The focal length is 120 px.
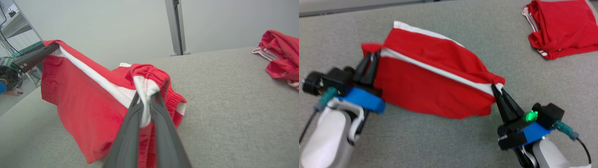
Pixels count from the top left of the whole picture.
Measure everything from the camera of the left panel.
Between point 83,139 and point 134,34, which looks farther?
point 134,34

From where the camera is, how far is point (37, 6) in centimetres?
69.4

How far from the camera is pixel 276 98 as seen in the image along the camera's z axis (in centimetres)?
15.3

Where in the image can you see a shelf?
[20,25]

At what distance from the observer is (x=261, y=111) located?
144 mm

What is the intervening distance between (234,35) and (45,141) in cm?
72.2

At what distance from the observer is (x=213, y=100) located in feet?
0.582

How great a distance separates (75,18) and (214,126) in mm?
873

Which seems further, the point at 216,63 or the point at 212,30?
the point at 212,30

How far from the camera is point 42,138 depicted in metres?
0.217

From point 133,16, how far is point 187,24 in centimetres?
26.9

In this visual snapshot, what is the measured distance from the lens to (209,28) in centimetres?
51.5

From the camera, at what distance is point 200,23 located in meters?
0.512

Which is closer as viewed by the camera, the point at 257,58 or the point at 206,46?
the point at 257,58

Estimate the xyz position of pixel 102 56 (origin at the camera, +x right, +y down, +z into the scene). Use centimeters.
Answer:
(-33.2, -19.8, 80.4)

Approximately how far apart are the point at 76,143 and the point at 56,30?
0.916 metres

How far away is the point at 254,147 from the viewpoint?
4.70 inches

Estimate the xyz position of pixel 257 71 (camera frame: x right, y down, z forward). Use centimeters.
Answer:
(19.5, -2.3, 20.3)
